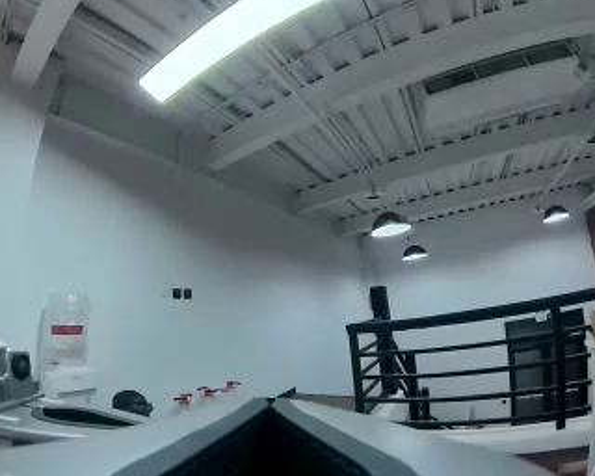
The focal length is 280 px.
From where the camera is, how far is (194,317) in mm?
2444

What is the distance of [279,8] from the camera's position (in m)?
1.105

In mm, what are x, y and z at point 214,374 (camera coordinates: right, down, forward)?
(-797, 1329, 2468)

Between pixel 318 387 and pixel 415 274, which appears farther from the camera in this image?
pixel 415 274

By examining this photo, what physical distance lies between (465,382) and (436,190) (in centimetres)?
443.3

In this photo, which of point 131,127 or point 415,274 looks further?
point 415,274

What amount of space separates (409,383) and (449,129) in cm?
370.0

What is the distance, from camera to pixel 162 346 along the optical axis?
6.805 feet

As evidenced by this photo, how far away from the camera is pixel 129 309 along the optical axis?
1.907 m

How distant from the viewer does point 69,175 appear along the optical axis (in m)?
1.672

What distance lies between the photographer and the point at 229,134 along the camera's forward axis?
2.766 metres

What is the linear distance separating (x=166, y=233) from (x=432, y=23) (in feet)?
9.198

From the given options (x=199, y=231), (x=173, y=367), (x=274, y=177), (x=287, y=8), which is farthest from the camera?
(x=274, y=177)

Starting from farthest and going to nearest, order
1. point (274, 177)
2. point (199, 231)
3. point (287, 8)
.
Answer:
point (274, 177)
point (199, 231)
point (287, 8)

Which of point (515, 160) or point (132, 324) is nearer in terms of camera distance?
point (132, 324)

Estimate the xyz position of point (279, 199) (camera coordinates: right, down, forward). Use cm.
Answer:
(-26.1, -57.1, 416.3)

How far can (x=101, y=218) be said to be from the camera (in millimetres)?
1857

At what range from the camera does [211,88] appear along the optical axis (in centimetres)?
224.3

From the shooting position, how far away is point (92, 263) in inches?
68.04

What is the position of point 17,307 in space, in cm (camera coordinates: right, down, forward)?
(-170.4, 39.7, 121.6)

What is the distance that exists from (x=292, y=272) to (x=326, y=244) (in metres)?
1.492

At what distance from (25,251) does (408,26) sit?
122.80 inches

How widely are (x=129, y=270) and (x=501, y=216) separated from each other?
7455mm
